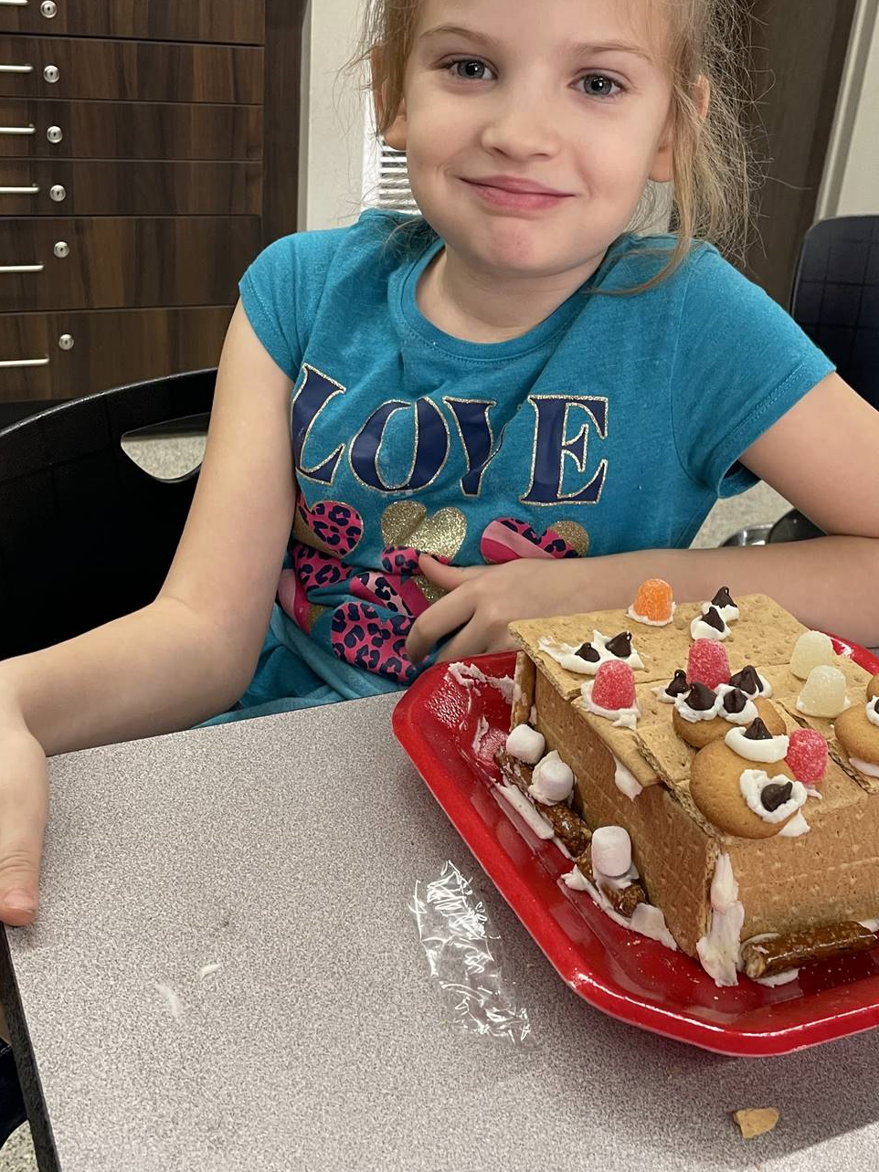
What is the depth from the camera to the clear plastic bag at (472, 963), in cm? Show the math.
Edges: (450, 861), (517, 1044)
Real size parallel to the image plane ≈ 8.0 cm
Size in the image = √((517 − 450)² + (1044 − 861)²) = 195 px
Focal length ≈ 1270 px
Distance = focal length × real size / size in the image = 1270 × 8.0 / 195 = 52.1 cm
